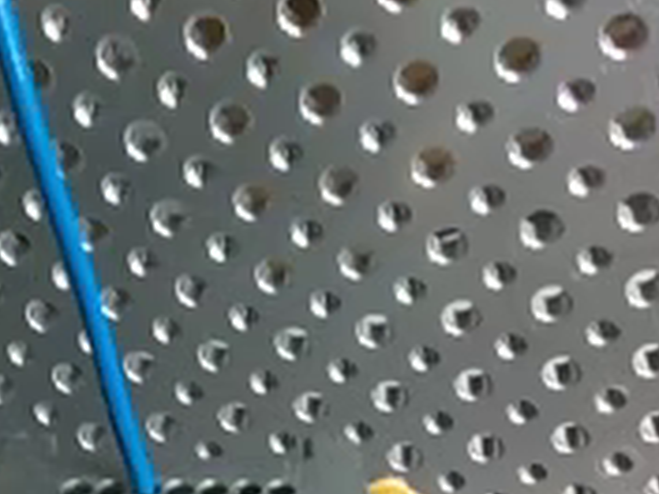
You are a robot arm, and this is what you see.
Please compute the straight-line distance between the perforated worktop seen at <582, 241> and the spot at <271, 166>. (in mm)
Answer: It's about 70 mm.
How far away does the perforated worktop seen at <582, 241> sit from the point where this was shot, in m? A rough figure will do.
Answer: The camera is 0.26 m from the perforated worktop seen at <582, 241>.
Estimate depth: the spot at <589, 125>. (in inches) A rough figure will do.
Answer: I'd say 10 in.
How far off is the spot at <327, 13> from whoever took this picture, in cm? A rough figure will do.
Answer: It's about 24 cm away.
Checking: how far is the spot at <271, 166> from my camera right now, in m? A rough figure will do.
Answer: Maybe 0.25 m.
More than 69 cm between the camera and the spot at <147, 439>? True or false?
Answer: False.
